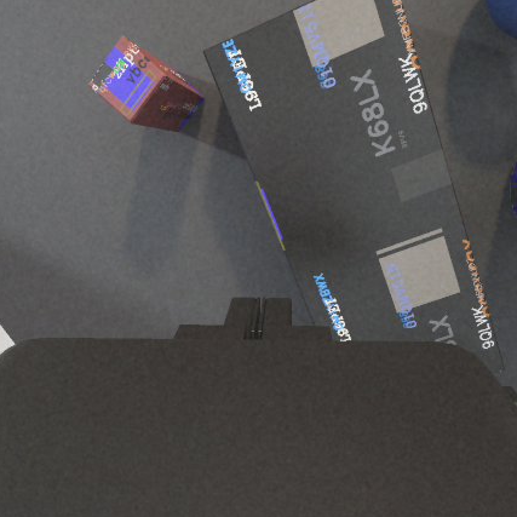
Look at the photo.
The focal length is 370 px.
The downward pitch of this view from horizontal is 73 deg.
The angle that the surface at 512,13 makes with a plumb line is 11 deg.
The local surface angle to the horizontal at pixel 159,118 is 90 deg.
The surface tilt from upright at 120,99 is 90 deg.
